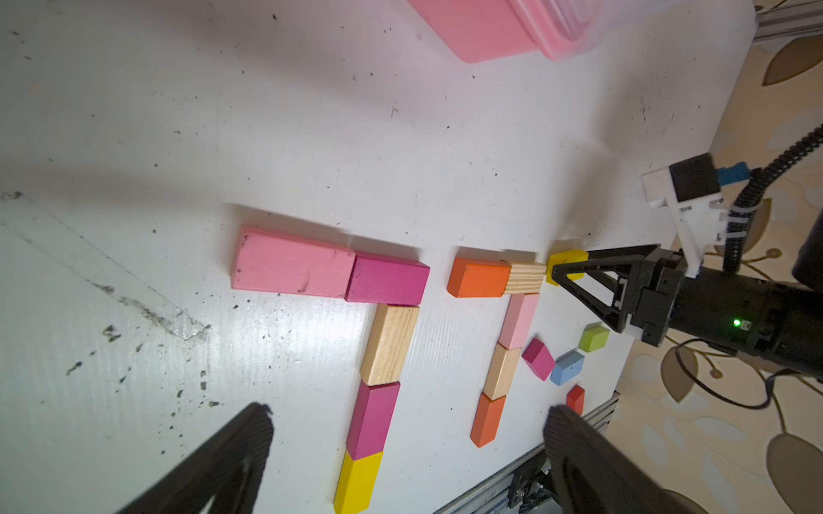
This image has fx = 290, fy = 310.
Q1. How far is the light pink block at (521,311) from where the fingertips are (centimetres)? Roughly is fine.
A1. 23

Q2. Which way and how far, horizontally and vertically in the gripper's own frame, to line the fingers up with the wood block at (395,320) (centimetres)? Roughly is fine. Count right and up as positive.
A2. -1, -4

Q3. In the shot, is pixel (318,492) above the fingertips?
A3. No.

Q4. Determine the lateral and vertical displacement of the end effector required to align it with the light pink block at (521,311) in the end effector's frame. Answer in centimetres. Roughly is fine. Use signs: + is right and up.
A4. 12, -9

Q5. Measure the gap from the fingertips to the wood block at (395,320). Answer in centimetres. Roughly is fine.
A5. 11

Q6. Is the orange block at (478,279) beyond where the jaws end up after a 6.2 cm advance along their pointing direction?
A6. Yes.

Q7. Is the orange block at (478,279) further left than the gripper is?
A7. No.

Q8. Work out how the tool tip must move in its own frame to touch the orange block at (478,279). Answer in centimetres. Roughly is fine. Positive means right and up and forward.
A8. 6, -4, 15

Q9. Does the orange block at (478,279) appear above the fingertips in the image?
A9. Yes.

